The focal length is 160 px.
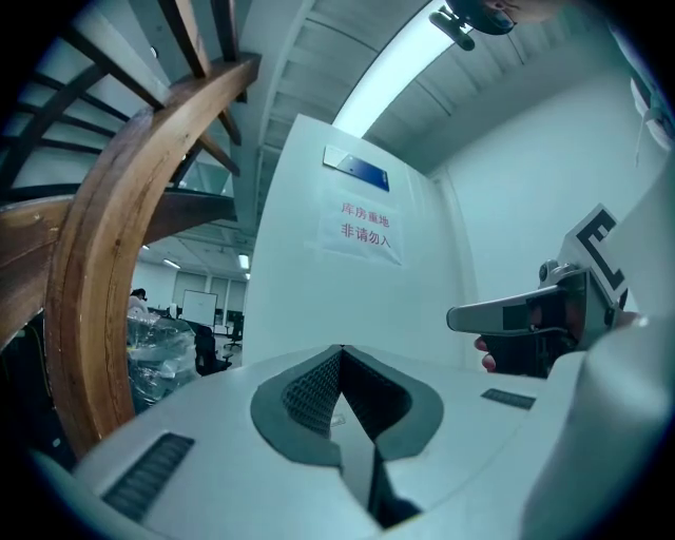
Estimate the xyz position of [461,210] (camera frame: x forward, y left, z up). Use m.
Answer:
(0.671, -0.624, 0.300)

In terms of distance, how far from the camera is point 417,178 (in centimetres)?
66.7

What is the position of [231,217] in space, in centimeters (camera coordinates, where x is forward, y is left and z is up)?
(171.8, 134.1, 63.9)

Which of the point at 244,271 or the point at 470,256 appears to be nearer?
the point at 470,256

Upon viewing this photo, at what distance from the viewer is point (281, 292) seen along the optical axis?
32.5 centimetres

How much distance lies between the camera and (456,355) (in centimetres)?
52.6

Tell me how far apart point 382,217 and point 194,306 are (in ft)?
14.034

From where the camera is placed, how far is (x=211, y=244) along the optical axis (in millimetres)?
2470

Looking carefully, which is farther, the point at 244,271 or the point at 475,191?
the point at 244,271

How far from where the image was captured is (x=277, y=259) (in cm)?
33.7

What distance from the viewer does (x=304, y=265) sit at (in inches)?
14.09

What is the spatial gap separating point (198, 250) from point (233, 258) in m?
0.777

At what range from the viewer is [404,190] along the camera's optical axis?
23.18 inches

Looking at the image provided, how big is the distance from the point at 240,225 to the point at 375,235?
208.4 centimetres

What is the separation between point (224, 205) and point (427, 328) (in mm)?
1674

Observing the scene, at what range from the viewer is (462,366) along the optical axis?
0.535 m

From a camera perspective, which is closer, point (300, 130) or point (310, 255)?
point (310, 255)
